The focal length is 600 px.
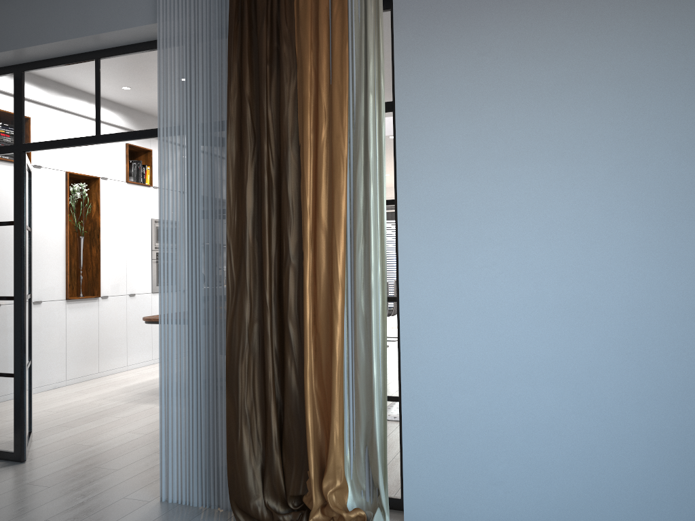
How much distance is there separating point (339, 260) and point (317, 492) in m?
1.11

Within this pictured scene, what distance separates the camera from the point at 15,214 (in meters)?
4.10

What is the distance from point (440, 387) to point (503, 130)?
49.0 inches

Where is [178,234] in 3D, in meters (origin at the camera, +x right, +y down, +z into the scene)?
(-0.94, -0.06, 3.34)

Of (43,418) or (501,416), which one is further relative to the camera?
(43,418)

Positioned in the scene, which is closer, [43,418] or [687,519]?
[687,519]

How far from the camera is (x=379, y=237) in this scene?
2.93 m

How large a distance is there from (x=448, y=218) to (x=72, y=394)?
16.4 ft

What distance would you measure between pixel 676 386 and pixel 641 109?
118 centimetres

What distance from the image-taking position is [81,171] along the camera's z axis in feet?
22.9

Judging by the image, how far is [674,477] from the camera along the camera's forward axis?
98.9 inches

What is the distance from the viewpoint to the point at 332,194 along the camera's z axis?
2.96 m

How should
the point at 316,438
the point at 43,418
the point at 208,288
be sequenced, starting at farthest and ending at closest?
the point at 43,418 → the point at 208,288 → the point at 316,438

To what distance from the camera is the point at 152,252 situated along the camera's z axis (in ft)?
26.6

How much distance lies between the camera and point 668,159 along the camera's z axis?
255 centimetres

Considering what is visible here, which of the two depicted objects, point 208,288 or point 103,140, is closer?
point 208,288

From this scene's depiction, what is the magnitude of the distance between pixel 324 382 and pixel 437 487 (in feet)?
2.38

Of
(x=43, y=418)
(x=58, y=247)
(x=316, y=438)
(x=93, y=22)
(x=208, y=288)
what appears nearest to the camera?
(x=316, y=438)

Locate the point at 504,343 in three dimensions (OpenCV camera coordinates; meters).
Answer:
(0.72, 0.45, 2.76)

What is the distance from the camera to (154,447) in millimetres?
4321

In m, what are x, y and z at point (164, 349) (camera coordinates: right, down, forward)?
(-1.02, 0.58, 3.36)

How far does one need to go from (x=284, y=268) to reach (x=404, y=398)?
0.87m

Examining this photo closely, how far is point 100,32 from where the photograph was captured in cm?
362
